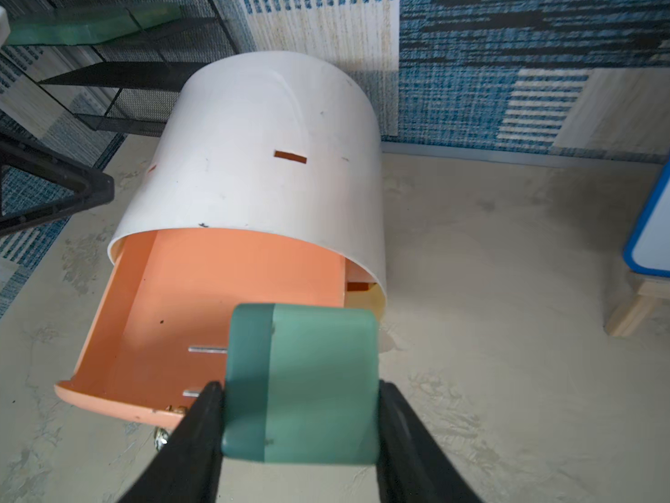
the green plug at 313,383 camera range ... 8.0 centimeters
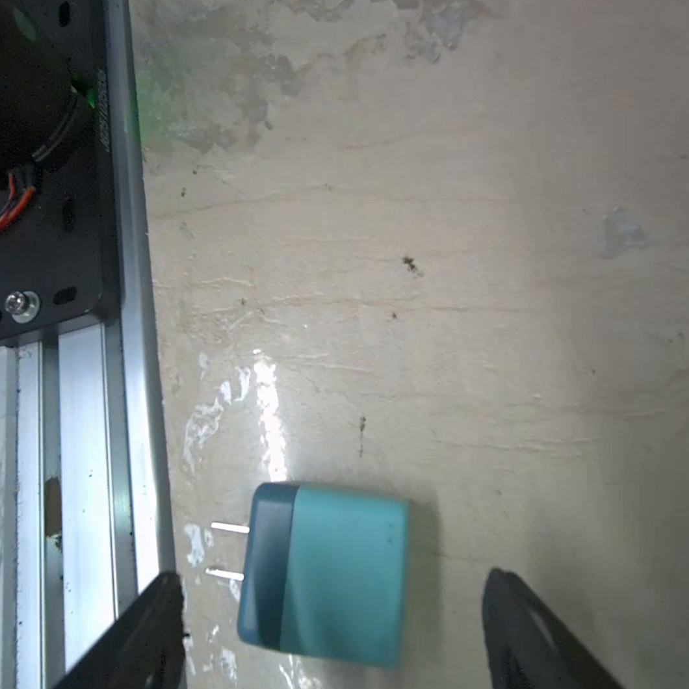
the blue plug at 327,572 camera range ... 12.0 centimeters
